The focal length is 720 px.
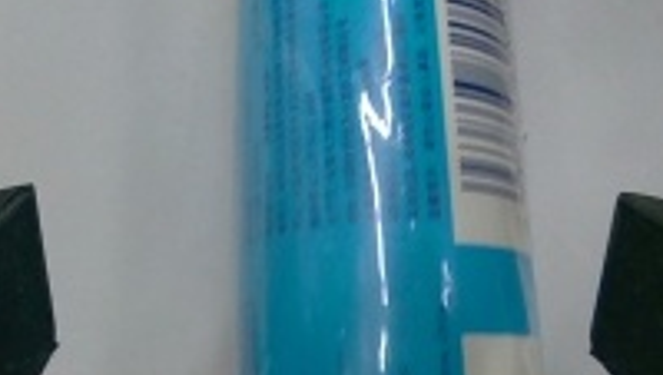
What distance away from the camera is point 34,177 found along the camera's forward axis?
0.589ft

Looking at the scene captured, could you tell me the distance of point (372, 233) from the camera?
123 millimetres

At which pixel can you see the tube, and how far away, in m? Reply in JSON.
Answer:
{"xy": [386, 263], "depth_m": 0.122}

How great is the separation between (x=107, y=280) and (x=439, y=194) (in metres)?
0.090

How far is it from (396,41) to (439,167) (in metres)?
0.024

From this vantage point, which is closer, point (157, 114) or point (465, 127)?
point (465, 127)

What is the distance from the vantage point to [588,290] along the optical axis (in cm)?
18.1

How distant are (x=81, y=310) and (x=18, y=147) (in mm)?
46

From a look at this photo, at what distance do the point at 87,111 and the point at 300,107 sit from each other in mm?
78

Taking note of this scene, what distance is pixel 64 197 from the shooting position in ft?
0.586

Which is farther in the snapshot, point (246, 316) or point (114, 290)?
point (114, 290)

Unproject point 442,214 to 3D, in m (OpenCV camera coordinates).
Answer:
(0.019, 0.005, 0.124)

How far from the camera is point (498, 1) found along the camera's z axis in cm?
14.5

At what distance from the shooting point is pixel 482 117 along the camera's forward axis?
0.435 feet

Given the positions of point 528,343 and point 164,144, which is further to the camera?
point 164,144

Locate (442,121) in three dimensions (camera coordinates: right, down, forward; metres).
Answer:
(0.019, -0.011, 0.129)

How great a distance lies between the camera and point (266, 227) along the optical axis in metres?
0.132

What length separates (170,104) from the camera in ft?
0.614
